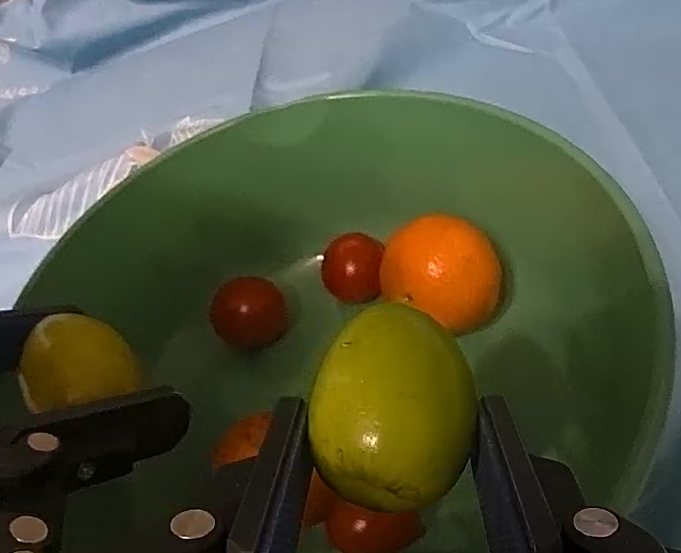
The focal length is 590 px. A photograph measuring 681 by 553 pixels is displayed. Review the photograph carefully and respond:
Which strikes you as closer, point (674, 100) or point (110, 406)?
point (110, 406)

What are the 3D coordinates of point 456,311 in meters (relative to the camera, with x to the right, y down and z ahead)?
(0.040, 0.013, 0.205)

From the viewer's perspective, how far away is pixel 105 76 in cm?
49.6

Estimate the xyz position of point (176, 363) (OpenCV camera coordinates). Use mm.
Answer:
(-69, 37, 240)

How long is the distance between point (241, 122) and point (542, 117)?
17.1 centimetres

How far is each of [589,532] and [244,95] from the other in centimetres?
35.5

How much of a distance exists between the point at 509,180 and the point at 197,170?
0.121 meters

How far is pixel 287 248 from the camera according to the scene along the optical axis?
10.10 inches

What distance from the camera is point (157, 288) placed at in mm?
237

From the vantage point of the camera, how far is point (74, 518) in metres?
0.168

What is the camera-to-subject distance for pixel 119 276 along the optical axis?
0.736 feet

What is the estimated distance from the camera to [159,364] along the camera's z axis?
9.36 inches

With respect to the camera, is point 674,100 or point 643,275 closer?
point 643,275

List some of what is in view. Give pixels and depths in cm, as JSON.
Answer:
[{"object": "green oval fruit", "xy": [392, 404], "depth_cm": 10.0}, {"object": "green bowl", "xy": [646, 275], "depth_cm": 13.1}, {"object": "yellow lemon-like fruit", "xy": [76, 361], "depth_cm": 14.3}]

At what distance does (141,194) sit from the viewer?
223mm

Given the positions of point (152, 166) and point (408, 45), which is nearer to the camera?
point (152, 166)

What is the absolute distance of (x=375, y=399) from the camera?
0.101 meters

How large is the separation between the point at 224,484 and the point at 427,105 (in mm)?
158
